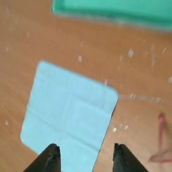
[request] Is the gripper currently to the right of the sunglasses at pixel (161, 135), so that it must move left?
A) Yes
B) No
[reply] B
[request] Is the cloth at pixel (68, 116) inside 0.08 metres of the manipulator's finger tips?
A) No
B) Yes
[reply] A
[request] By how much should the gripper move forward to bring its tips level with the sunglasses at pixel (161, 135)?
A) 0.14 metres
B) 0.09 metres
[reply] B
